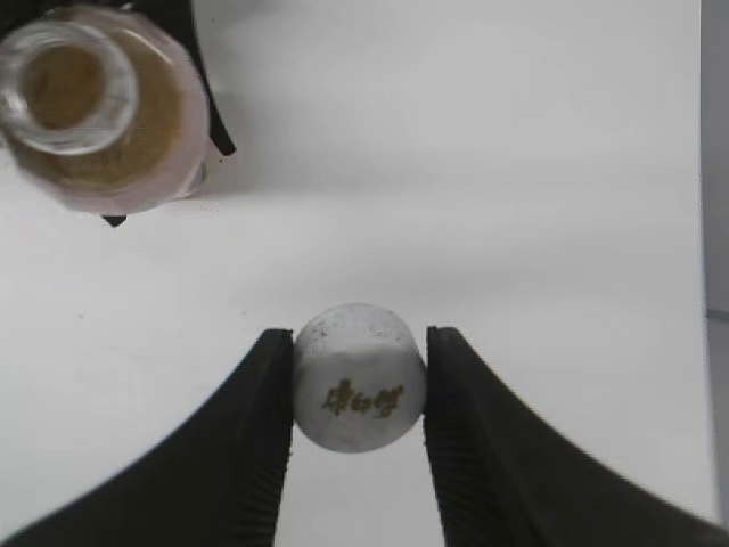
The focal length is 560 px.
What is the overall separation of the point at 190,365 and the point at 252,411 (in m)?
0.274

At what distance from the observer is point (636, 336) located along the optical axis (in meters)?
0.403

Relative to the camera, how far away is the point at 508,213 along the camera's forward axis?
38.6cm

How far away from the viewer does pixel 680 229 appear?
412mm

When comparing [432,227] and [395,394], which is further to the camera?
[432,227]

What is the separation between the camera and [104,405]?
0.330 metres

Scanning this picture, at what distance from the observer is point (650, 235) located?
407 mm

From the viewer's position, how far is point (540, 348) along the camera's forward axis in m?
0.388

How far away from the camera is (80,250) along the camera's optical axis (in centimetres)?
32.6

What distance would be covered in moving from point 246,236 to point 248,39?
0.396ft

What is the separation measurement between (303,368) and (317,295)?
0.818 feet

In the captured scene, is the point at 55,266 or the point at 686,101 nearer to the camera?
the point at 55,266

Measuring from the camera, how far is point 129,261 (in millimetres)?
332

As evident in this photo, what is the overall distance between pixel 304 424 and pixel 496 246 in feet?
0.962

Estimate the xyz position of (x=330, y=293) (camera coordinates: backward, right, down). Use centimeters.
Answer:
(-35.9, -2.3, 2.6)

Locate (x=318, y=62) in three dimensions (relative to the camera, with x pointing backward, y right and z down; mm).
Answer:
(-355, -31, -121)
